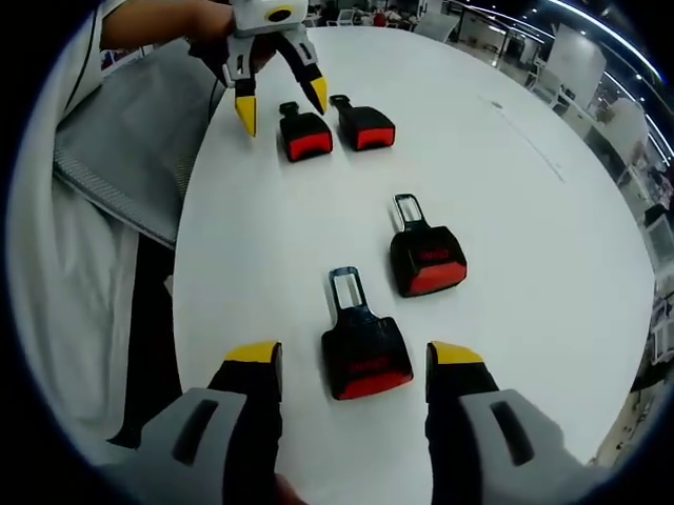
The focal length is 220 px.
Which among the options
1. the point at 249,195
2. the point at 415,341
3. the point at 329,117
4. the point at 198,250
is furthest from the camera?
the point at 329,117

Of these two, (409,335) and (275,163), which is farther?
(275,163)

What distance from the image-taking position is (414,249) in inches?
6.12

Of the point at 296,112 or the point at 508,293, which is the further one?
the point at 296,112

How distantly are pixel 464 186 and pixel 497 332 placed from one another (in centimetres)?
16.9

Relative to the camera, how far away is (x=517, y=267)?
7.14 inches

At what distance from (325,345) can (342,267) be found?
64 millimetres

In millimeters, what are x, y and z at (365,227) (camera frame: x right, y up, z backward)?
(20, 21, -195)

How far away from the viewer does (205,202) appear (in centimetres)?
20.5

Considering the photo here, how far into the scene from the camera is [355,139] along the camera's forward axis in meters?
0.227

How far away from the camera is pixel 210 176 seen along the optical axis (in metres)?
0.226

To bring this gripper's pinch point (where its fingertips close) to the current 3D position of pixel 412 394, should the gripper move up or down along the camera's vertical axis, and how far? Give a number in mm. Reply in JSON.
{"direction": "down", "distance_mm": 40}

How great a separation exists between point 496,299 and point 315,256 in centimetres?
16.7

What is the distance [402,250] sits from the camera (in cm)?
15.8

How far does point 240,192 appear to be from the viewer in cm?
21.3

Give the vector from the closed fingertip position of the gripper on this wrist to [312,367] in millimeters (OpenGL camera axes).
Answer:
(-26, -19, -13)

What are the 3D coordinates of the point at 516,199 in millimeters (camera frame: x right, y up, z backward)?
(236, 71, -231)

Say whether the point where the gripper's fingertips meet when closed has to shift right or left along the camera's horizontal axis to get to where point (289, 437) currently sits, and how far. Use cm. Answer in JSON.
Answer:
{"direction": "left", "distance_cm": 4.2}

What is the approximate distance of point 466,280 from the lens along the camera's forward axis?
0.174m

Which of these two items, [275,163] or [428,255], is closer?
[428,255]

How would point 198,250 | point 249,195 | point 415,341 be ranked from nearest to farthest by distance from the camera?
point 415,341, point 198,250, point 249,195

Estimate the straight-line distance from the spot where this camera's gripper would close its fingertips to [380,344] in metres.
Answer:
0.019

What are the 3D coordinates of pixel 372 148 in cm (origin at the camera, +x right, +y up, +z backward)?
(3.4, 12.2, -24.4)

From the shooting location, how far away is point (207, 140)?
26.6cm

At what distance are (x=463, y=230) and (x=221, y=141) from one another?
0.335 metres

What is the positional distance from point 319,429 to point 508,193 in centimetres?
33.5

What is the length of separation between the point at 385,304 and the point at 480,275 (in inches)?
3.80
